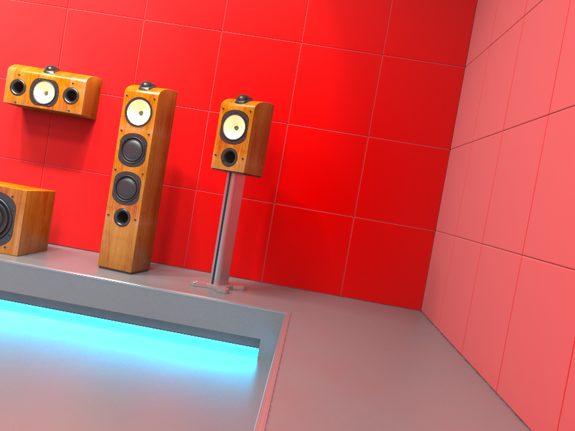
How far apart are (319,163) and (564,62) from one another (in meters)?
1.77

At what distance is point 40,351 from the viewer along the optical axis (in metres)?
2.42

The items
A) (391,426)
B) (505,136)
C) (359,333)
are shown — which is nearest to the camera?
(391,426)

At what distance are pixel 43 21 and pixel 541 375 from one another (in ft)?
11.3

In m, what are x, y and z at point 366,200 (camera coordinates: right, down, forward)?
(0.48, -0.09, 3.59)

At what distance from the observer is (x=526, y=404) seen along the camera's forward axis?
71.9 inches

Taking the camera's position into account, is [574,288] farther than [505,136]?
No

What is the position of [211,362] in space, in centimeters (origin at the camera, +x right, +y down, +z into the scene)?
(-35, 68, 268)

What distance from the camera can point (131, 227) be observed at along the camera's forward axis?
3126 millimetres

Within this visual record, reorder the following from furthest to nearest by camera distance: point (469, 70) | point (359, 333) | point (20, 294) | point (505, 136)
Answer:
point (469, 70), point (20, 294), point (359, 333), point (505, 136)

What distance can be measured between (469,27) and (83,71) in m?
2.40

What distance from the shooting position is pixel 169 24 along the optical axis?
362 centimetres

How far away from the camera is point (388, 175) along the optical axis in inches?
141

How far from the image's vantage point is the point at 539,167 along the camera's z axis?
206cm

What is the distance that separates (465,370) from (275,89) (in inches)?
79.9

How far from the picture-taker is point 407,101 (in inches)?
140

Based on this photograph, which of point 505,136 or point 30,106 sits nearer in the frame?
point 505,136

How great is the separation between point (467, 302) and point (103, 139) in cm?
239

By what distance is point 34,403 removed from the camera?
192cm

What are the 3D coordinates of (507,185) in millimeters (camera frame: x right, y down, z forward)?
(884, -120, 2373)

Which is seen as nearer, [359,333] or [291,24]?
[359,333]

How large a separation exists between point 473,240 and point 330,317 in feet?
2.56

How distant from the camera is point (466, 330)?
2.58 m
